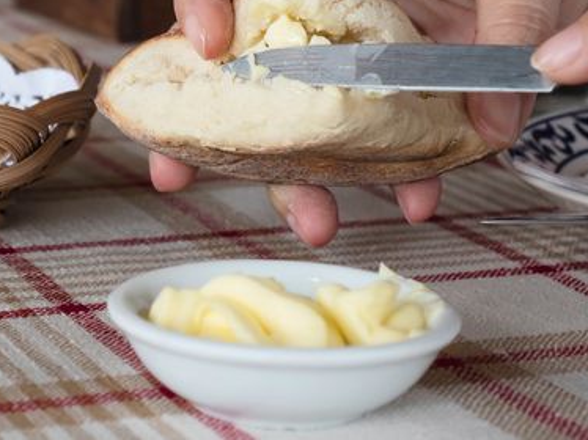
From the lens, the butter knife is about 23.4 in away.
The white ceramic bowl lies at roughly 20.8 in from the camera.
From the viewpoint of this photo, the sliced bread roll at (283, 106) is 24.1 in away.
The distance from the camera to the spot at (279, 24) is 25.0 in.
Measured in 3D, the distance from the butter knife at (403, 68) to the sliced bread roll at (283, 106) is 1.5 in.
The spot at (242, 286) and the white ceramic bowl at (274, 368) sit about 1.1 in from each other.
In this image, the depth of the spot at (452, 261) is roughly 27.6 in.
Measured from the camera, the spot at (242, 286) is 21.6 in away.
